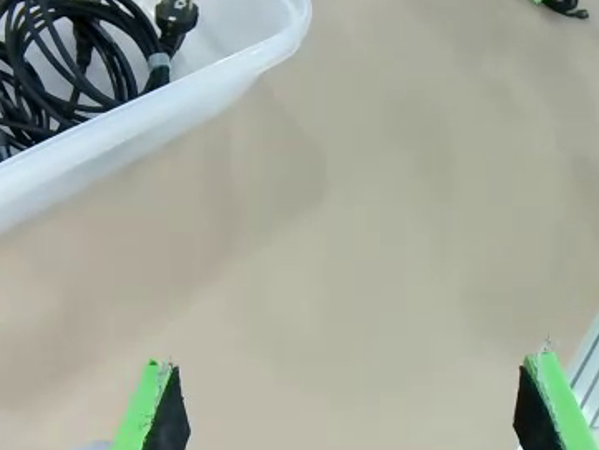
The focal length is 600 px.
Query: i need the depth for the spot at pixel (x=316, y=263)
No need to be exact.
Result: 46 cm
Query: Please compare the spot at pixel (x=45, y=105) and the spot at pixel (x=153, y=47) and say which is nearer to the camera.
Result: the spot at pixel (x=45, y=105)
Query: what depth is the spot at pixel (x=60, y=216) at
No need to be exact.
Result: 40 cm
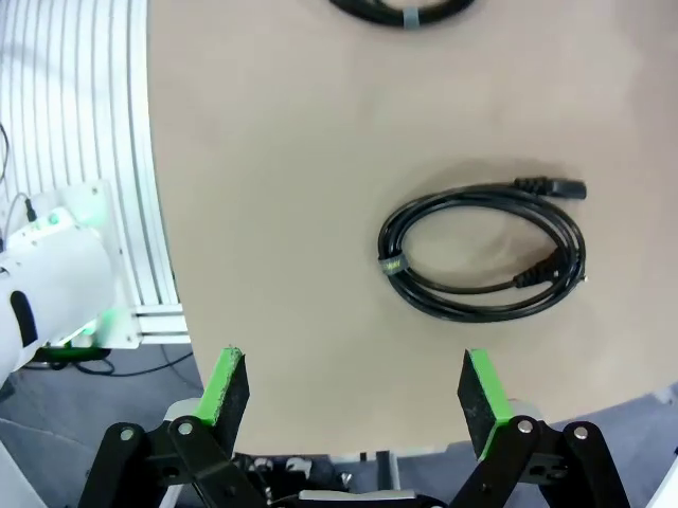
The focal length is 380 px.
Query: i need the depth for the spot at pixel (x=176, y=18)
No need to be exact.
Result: 25 cm
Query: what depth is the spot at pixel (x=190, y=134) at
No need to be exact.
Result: 28 cm
